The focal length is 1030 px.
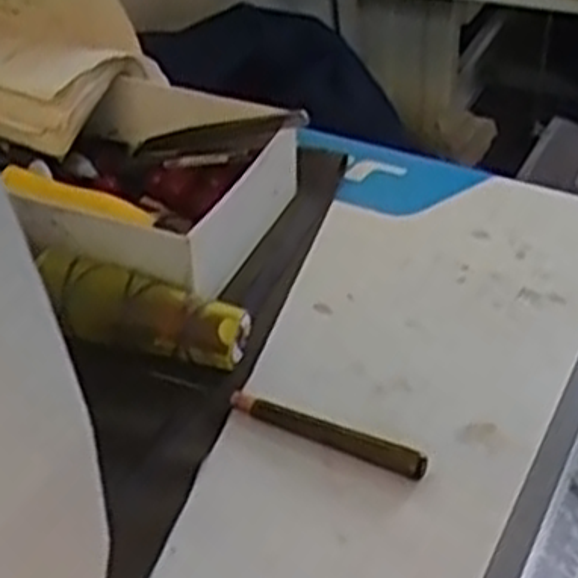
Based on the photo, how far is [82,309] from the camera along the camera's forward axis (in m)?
0.52

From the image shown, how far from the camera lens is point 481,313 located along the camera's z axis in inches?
21.74

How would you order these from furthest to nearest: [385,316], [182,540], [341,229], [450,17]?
[450,17] > [341,229] > [385,316] > [182,540]

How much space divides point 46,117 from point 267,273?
153mm

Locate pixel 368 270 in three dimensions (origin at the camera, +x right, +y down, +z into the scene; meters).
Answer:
(0.043, -0.011, 0.571)

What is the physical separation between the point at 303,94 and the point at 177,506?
2.592 feet

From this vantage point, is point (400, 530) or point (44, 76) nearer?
point (400, 530)

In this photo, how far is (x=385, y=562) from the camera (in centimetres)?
43.5

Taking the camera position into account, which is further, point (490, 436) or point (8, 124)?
point (8, 124)

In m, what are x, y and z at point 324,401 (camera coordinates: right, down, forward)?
(0.017, 0.054, 0.499)

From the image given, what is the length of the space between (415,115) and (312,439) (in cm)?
99.2

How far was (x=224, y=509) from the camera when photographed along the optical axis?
44.9cm

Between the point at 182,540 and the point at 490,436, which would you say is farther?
the point at 490,436

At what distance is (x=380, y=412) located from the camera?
0.49 metres

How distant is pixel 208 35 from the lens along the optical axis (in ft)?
3.58

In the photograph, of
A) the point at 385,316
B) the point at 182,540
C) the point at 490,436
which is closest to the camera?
the point at 182,540

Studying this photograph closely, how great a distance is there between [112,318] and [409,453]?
160mm

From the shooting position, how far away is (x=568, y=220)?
60.4 centimetres

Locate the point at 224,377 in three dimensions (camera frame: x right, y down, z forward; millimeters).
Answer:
(-31, 43, 506)

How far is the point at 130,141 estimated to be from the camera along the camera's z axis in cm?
65.1

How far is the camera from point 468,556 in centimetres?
43.1

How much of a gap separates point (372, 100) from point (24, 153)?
2.154 ft

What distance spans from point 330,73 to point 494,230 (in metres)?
0.60
